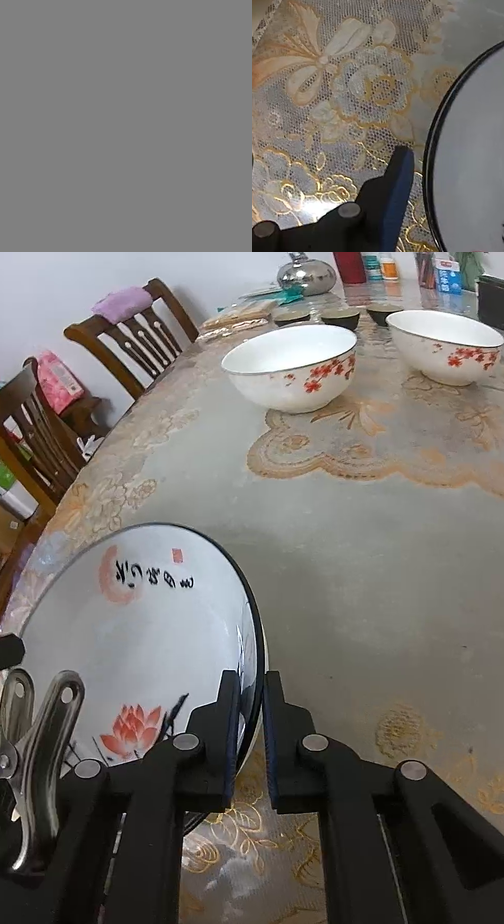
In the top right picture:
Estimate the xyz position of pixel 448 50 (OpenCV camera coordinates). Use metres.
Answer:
(0.049, -0.054, 0.198)

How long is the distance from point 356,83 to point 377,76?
1.6 centimetres

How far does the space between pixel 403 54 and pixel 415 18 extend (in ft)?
0.100

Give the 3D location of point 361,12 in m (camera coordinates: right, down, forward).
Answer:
(-0.015, -0.085, 0.210)

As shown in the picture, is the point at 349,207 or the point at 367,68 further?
the point at 367,68

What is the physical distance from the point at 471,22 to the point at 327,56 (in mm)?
111

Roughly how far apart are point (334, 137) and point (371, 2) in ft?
0.346

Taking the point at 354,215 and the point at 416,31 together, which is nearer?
the point at 354,215

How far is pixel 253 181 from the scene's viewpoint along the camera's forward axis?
0.199m

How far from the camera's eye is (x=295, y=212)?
192 mm

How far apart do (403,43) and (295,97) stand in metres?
0.087

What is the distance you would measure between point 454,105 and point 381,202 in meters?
0.069

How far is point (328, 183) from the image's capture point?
193mm

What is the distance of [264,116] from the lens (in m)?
0.205

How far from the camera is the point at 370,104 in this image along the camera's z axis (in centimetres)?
19.8

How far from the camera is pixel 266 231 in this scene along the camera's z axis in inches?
3.18

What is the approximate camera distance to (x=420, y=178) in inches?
7.36

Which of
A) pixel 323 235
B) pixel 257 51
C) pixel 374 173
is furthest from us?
pixel 257 51

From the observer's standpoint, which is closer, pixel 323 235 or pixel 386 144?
pixel 323 235

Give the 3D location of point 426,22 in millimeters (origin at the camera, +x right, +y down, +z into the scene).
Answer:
(34, -76, 204)

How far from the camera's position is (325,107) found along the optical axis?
201mm

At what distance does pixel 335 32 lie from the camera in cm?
21.0

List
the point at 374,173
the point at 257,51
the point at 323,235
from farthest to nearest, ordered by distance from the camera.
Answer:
1. the point at 257,51
2. the point at 374,173
3. the point at 323,235
